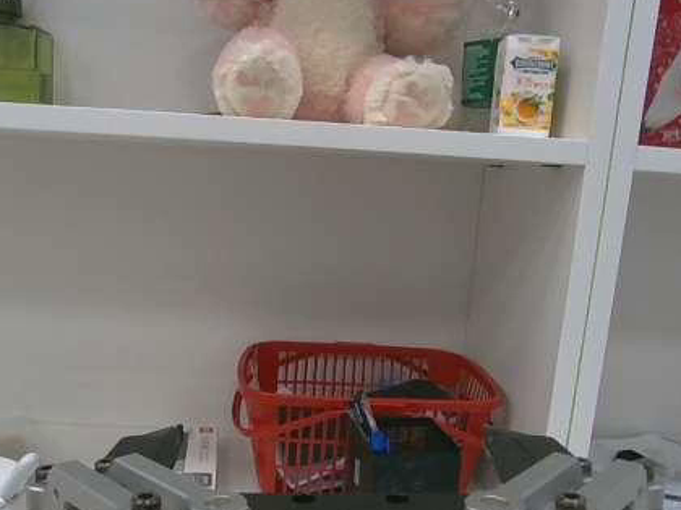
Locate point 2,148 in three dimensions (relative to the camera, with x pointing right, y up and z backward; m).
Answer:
(-0.363, 0.115, -0.666)

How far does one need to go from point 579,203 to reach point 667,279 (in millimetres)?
347

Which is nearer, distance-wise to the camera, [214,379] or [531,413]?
[531,413]

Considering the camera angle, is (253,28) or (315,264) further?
(315,264)

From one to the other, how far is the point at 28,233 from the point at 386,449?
46.9cm

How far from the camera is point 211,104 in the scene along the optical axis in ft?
2.248

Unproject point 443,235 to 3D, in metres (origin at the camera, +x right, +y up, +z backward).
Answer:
(0.115, 0.021, -0.730)

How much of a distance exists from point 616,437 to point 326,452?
1.365 feet

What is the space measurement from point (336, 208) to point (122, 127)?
0.304 m

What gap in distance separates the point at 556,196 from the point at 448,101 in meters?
0.118

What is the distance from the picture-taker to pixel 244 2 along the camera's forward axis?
571 millimetres

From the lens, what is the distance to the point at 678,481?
1.953 ft

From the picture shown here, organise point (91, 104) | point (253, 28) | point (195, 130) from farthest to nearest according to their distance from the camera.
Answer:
point (91, 104)
point (253, 28)
point (195, 130)

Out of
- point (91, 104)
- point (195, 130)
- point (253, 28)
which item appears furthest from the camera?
point (91, 104)

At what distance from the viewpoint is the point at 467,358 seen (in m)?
0.705

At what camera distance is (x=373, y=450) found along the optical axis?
1.509ft

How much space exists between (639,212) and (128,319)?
0.597 m

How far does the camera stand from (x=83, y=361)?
707 mm

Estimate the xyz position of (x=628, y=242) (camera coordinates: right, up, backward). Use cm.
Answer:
(33.2, 1.4, -75.3)

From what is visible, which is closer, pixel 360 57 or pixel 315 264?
pixel 360 57

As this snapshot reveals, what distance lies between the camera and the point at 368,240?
2.366 ft

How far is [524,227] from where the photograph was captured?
59.9 cm

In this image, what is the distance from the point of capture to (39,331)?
69.7 cm
